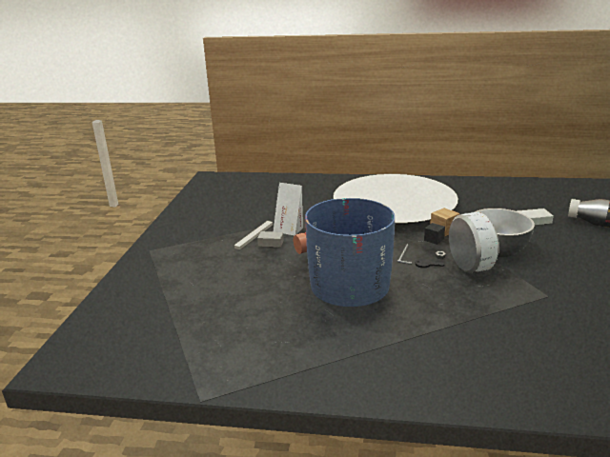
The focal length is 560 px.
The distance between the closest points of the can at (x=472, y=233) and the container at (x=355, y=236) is 11 cm.
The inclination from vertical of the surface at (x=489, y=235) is 39°.
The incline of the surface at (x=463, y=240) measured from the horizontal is 90°.
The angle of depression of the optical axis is 26°.
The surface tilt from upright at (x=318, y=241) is 0°.
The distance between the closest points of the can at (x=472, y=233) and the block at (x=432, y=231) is 4 cm.
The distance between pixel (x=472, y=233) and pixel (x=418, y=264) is 10 cm.
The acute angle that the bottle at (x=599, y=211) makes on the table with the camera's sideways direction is 29°.
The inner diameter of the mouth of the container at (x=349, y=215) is 12 cm.
